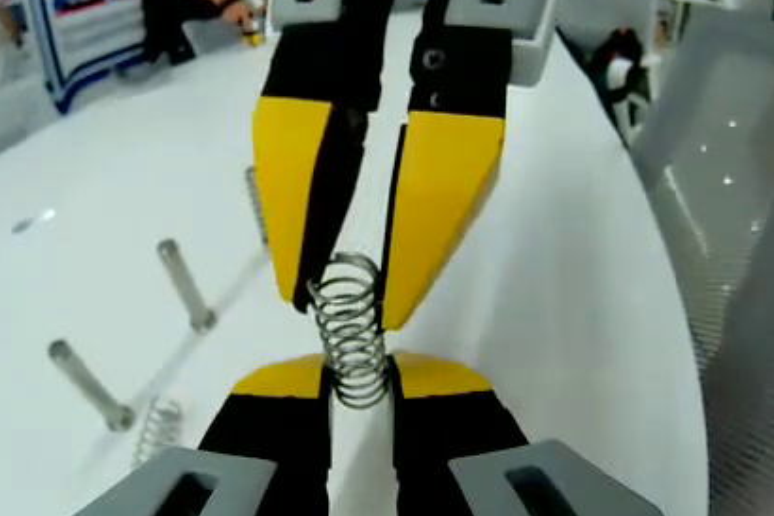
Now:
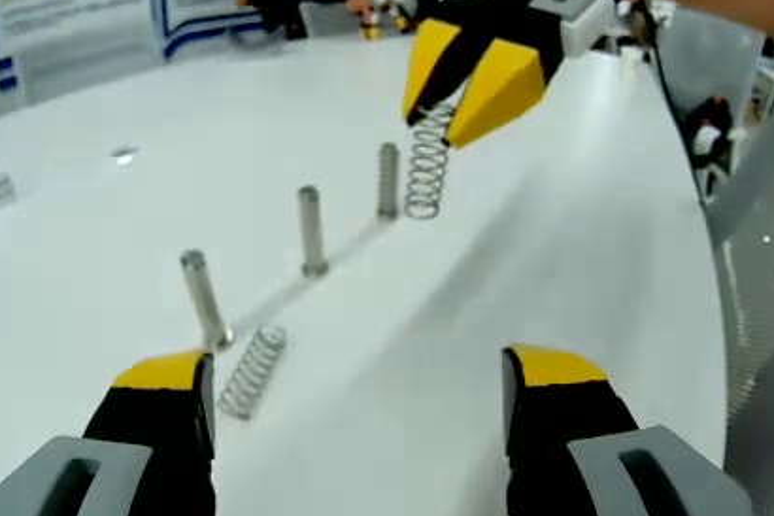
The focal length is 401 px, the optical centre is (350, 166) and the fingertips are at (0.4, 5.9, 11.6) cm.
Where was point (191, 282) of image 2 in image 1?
[66, 372]
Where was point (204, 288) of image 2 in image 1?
[82, 375]
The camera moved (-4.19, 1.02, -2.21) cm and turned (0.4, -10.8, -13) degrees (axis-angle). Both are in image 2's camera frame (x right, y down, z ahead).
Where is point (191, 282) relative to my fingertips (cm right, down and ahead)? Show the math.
In image 1: (66, 372)
Lens distortion: too large to triangulate
Depth by eye: about 16.8 cm
Right of the camera: about -7.3 cm
Down from the camera: about 5.3 cm
From the fingertips = (right, down, depth) - fingertips = (-7.3, 5.3, 16.8) - (0.4, 5.9, 11.6) = (-7.7, -0.6, 5.2) cm
If I closed now, would that point be between the fingertips? no
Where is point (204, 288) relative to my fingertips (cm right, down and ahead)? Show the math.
In image 1: (82, 375)
Lens distortion: too large to triangulate
Depth by eye: about 17.2 cm
Right of the camera: about -6.8 cm
Down from the camera: about 5.7 cm
From the fingertips = (right, down, depth) - fingertips = (-6.8, 5.7, 17.2) - (0.4, 5.9, 11.6) = (-7.2, -0.2, 5.6) cm
If I closed now, would that point be between the fingertips? no
